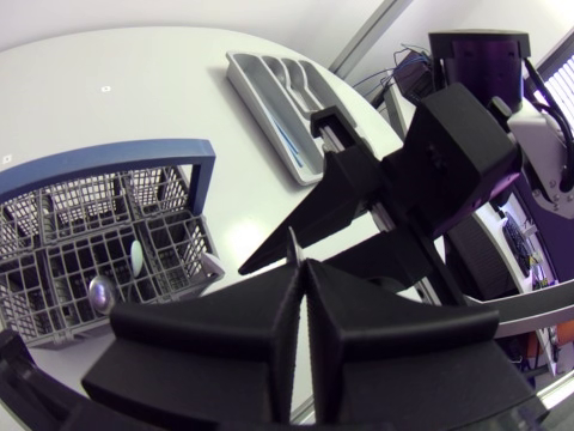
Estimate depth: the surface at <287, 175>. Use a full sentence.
In camera coordinates, the surface at <287, 175> has a depth of 0.508 m.

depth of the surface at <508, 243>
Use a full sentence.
The photo places the surface at <508, 243> at a depth of 1.010 m.

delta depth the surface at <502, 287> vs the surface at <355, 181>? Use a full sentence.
Relative to the camera, the surface at <502, 287> is deeper than the surface at <355, 181> by 1.469 m.

